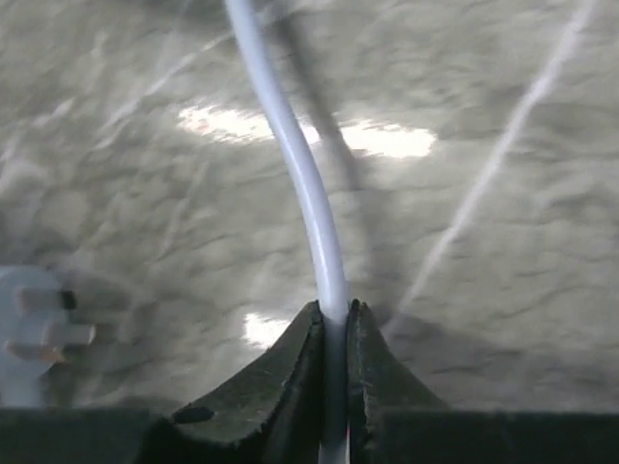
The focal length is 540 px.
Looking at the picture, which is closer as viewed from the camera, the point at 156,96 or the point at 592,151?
the point at 592,151

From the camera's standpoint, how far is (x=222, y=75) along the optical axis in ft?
0.544

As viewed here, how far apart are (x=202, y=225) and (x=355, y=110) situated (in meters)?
0.059

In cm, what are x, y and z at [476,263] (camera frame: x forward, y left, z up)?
(13.9, -4.4, -0.8)

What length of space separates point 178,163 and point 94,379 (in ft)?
0.265

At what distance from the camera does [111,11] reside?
0.591 feet

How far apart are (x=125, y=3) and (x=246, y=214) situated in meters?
0.079

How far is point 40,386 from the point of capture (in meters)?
0.193

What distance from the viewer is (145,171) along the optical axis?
0.178 m

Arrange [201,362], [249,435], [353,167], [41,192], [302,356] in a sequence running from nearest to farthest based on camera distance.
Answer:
[249,435] → [302,356] → [353,167] → [201,362] → [41,192]

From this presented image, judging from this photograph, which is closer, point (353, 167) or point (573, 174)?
point (573, 174)

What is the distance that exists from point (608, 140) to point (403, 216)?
0.055 m

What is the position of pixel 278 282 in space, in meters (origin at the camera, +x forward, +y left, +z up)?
(0.161, 0.009, -0.015)

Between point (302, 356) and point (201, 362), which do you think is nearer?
point (302, 356)

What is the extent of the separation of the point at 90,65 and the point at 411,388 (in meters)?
0.154

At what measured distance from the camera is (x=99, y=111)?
183 millimetres

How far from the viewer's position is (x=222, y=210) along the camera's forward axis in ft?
0.550

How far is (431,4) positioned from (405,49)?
1.3cm

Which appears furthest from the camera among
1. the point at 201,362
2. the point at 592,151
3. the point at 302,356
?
the point at 201,362

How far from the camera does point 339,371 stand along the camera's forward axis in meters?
0.127

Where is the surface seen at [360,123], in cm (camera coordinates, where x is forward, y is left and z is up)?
(15.0, -1.4, 3.0)

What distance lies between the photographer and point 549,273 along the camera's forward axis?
0.133 metres

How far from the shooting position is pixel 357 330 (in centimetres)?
11.9
